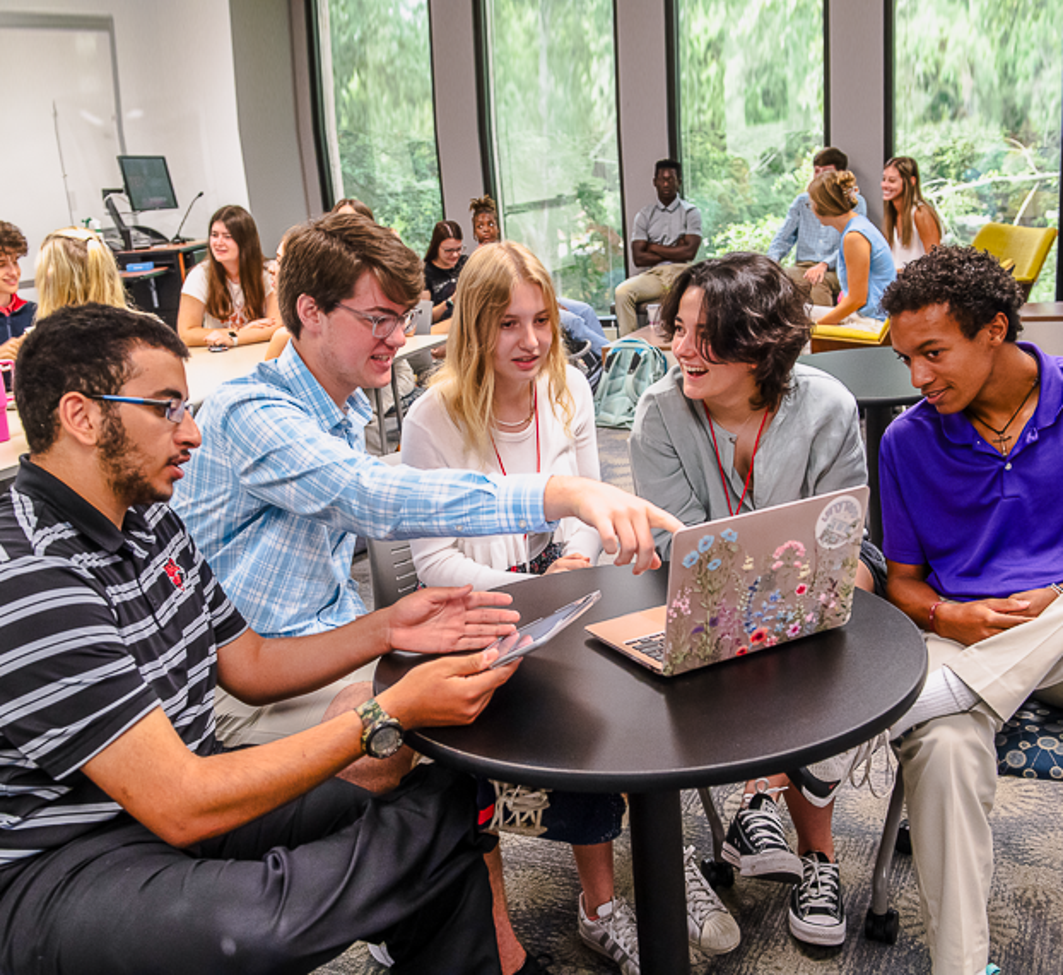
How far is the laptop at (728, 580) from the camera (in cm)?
132.0
